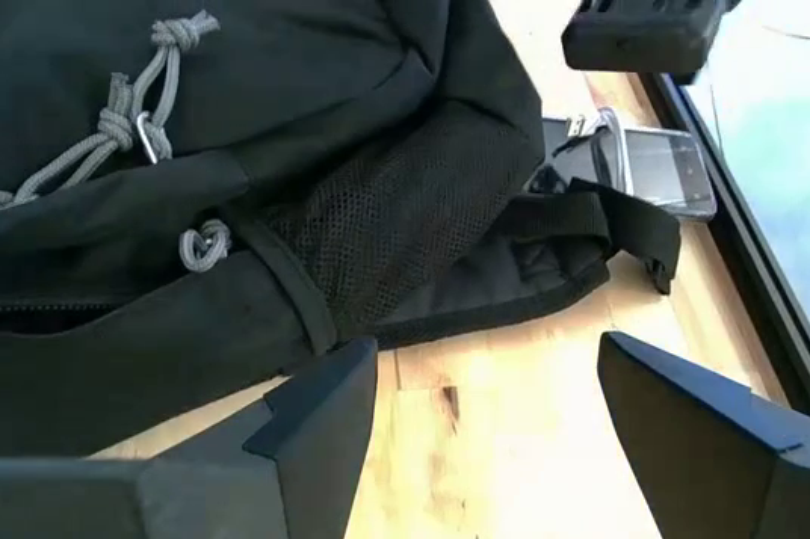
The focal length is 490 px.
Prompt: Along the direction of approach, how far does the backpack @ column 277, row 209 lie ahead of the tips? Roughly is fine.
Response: 9 cm.

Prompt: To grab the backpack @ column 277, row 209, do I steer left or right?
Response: Left.

